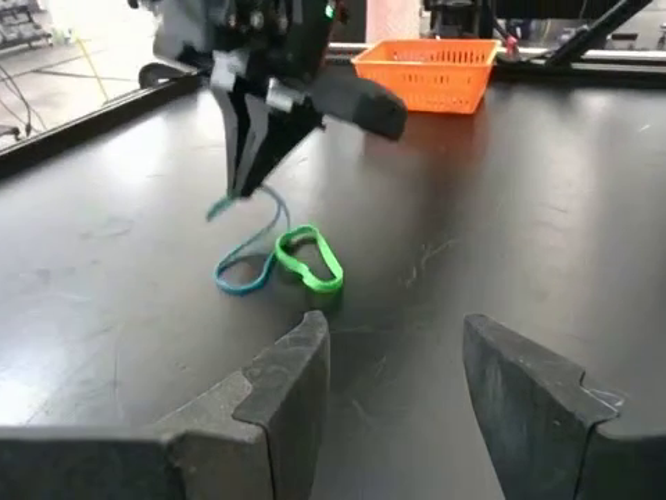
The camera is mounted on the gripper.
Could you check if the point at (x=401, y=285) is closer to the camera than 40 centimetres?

yes

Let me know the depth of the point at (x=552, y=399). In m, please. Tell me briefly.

The range from the camera to the point at (x=552, y=399) is 0.06 metres.

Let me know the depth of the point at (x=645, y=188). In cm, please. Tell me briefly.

The point at (x=645, y=188) sits 33 centimetres from the camera.

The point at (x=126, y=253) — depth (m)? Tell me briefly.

From the lens, the point at (x=126, y=253) is about 0.34 metres away.

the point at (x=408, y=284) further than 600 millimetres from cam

no

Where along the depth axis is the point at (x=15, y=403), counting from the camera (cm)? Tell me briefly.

The point at (x=15, y=403) is at a depth of 24 centimetres.

